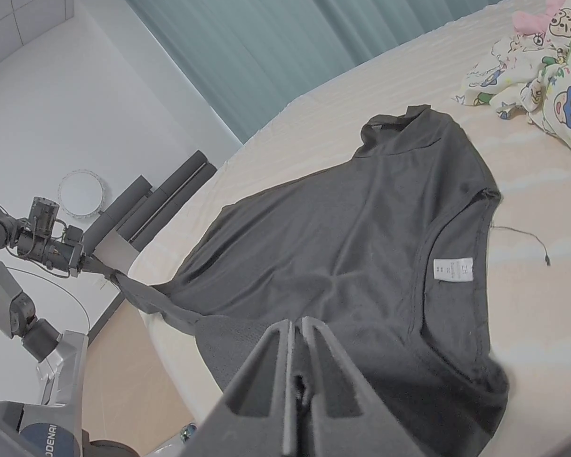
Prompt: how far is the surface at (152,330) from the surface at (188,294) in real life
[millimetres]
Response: 115

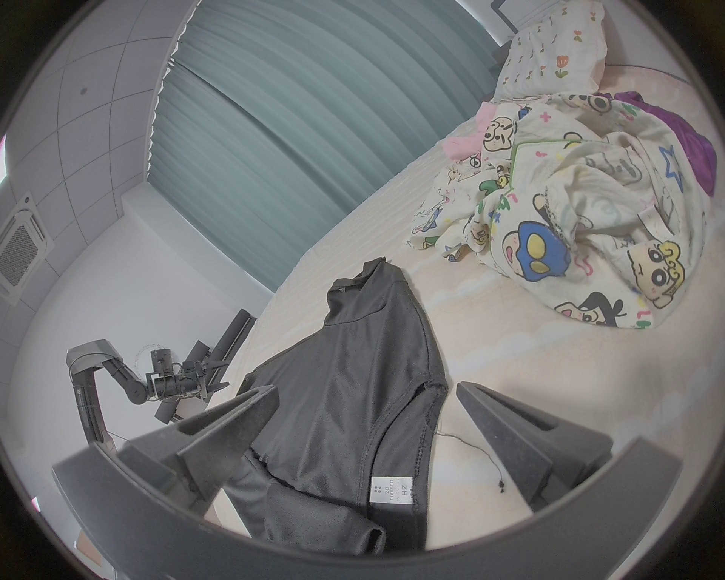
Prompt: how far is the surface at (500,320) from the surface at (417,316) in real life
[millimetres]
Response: 79

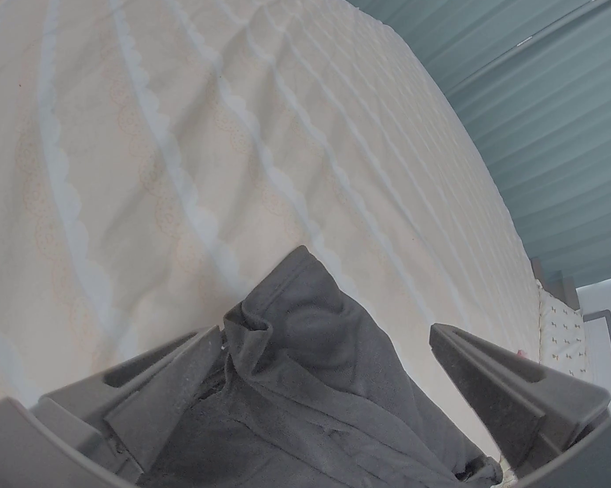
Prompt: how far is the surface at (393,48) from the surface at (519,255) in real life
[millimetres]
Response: 1038

